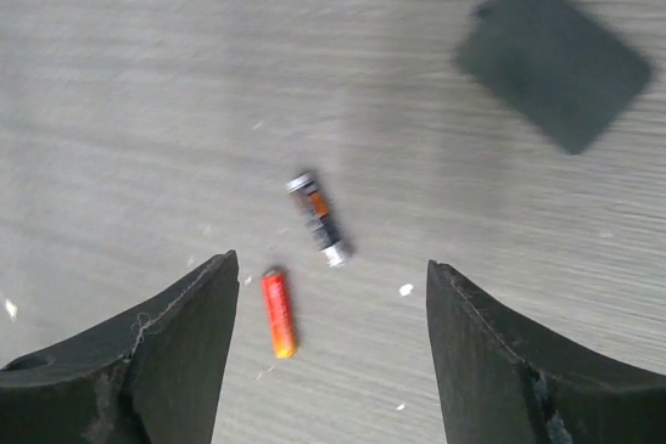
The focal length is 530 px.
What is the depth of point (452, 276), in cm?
12.8
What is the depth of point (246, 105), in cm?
23.2
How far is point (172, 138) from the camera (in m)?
0.25
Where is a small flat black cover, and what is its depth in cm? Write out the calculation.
Location: (554, 60)
Edge pixels: (480, 5), (619, 116)
Apparent size = √((619 − 480)² + (116 − 5)²) = 178 px
Actual size ≈ 6.0 cm
Distance = focal length × actual size / apparent size = 530 × 6.0 / 178 = 17.9 cm
